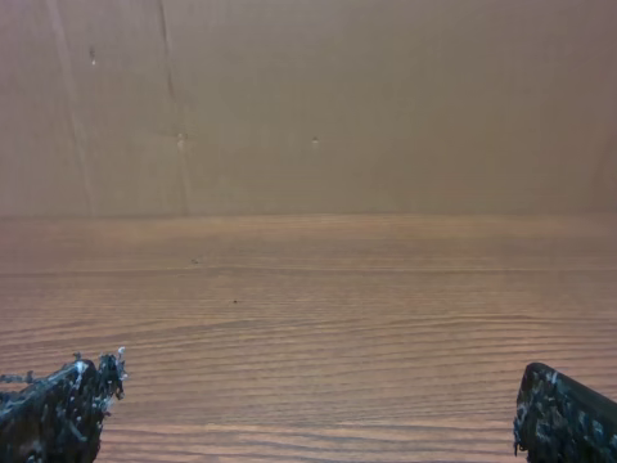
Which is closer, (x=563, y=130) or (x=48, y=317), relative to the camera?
(x=48, y=317)

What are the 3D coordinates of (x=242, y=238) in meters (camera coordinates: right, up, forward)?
(-0.089, -0.009, 0.569)

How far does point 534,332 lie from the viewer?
387 mm

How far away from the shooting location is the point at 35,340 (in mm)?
390

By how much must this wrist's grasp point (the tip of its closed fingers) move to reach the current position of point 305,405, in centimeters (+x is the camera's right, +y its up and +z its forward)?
(-0.4, -9.8, 22.2)

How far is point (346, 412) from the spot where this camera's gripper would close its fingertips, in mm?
240

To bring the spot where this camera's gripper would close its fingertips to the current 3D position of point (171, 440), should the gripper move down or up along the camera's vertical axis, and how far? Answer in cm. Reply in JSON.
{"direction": "down", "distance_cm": 11.1}

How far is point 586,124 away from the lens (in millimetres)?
582

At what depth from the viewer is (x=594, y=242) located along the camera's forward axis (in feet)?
1.807

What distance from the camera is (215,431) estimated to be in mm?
298

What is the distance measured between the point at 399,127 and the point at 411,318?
29.5 cm

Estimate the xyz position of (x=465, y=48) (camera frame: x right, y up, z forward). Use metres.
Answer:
(0.208, 0.242, 0.541)

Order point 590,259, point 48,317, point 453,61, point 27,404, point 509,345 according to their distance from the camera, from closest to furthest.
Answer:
point 27,404 < point 509,345 < point 48,317 < point 590,259 < point 453,61

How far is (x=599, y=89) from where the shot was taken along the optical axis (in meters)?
0.561

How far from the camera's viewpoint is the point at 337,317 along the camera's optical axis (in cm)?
41.4

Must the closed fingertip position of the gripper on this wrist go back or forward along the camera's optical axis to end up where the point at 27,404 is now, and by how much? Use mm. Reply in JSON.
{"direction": "back", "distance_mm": 25}

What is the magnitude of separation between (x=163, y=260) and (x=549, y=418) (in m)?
0.494

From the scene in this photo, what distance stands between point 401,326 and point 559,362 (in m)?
0.137

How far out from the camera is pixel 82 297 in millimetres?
448

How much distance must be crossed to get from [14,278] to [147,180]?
21.4 centimetres

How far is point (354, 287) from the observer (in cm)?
46.1

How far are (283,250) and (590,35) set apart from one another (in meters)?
0.491

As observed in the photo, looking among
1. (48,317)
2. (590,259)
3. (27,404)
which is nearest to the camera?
(27,404)

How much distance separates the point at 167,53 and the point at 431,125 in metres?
0.371

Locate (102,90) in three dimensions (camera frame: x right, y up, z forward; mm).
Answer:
(-280, 192, 570)

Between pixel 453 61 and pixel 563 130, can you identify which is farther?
pixel 563 130
